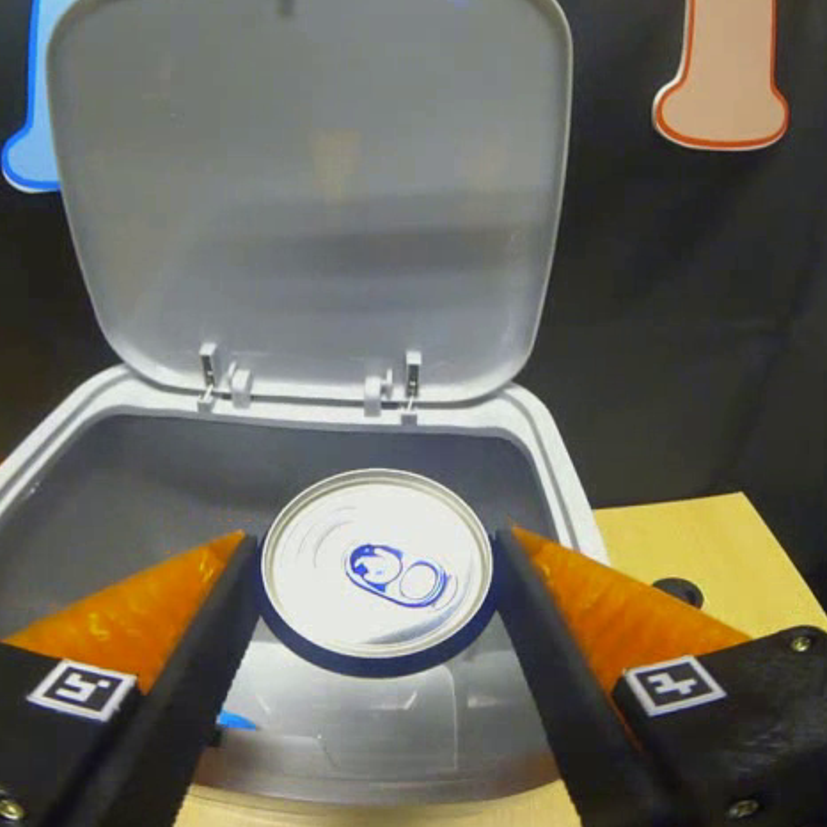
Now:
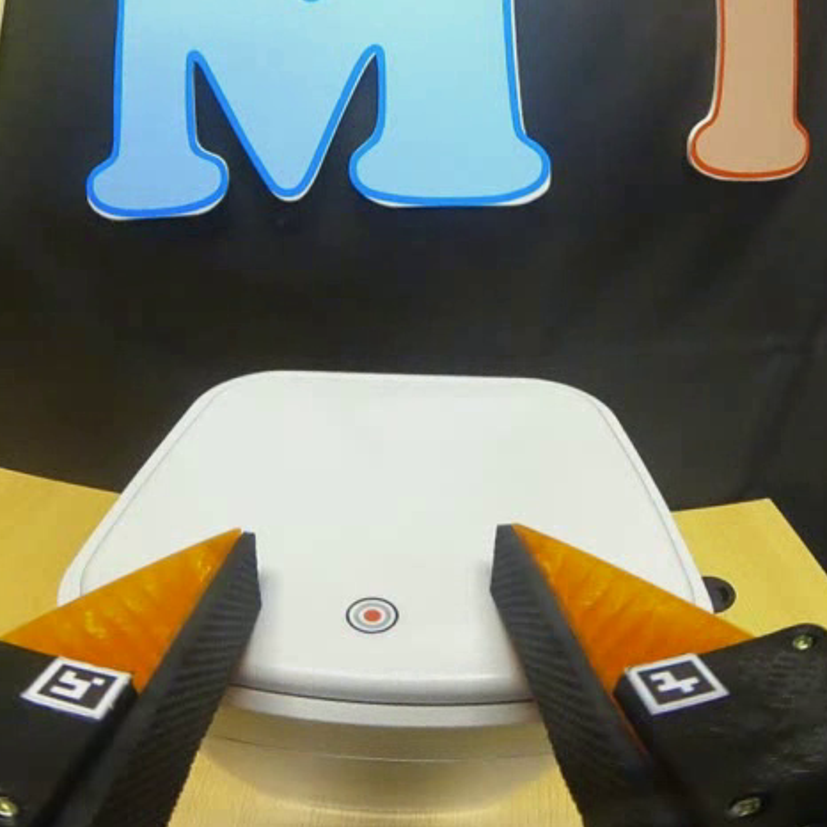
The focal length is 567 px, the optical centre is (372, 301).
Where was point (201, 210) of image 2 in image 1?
hidden
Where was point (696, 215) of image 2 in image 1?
[662, 186]
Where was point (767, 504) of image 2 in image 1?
[739, 499]
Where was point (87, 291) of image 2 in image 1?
[11, 270]
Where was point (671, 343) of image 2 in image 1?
[634, 325]
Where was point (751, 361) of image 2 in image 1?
[722, 345]
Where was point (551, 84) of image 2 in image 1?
hidden
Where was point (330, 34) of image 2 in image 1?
out of view
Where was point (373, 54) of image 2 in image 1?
hidden
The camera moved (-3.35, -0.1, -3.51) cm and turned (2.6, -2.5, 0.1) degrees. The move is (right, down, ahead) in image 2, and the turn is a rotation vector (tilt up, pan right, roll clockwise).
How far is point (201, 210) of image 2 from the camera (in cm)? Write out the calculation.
Match in image 1: hidden, so can't triangulate
Estimated depth: about 40.9 cm
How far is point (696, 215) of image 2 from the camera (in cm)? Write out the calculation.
Match in image 1: (662, 186)
Lens distortion: too large to triangulate
Estimated depth: about 42.5 cm
